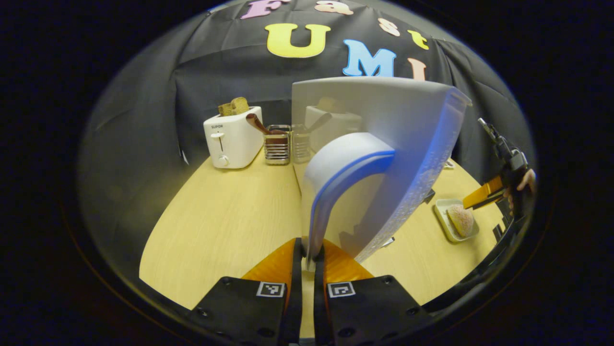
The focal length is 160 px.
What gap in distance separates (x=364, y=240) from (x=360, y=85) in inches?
4.67

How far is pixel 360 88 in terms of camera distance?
72 millimetres

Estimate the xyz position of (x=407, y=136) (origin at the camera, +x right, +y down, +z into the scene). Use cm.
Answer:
(4.3, -1.9, 5.2)

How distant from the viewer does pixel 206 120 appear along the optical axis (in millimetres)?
326

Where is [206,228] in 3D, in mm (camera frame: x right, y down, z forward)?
(-201, 120, 238)

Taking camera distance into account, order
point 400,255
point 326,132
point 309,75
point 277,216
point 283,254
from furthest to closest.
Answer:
point 309,75, point 277,216, point 400,255, point 326,132, point 283,254

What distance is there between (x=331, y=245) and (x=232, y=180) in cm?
34.9

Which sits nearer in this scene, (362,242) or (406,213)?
(406,213)

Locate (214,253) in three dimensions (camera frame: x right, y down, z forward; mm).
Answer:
(-160, 154, 194)

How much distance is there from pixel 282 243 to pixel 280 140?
29.5 centimetres

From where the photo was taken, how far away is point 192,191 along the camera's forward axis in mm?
327

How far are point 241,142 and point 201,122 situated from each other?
1.528 ft

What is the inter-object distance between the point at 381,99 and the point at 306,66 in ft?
2.457

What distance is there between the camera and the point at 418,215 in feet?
0.901

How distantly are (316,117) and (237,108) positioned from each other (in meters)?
0.340

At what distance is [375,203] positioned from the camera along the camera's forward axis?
0.082 meters

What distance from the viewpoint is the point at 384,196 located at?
74mm

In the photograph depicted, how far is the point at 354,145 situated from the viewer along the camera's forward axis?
66mm

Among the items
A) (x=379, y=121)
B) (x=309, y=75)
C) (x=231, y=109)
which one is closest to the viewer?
(x=379, y=121)

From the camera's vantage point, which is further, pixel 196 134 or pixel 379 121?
pixel 196 134

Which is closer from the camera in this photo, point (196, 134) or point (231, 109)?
point (231, 109)

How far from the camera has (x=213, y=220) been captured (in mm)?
258

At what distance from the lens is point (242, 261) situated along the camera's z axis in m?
0.191
